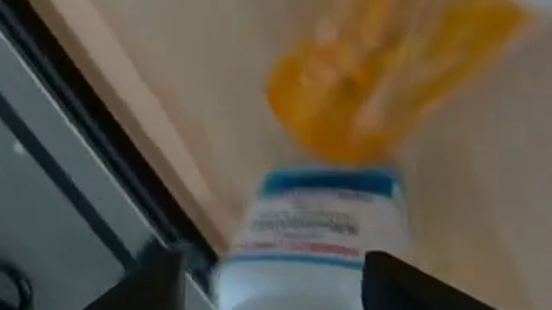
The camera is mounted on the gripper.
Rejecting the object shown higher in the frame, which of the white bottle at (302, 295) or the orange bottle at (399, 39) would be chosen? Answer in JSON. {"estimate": "the white bottle"}
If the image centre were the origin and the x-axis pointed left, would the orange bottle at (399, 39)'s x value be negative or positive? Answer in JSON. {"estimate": "negative"}
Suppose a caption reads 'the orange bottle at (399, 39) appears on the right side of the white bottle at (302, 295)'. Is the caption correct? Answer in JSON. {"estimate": "yes"}
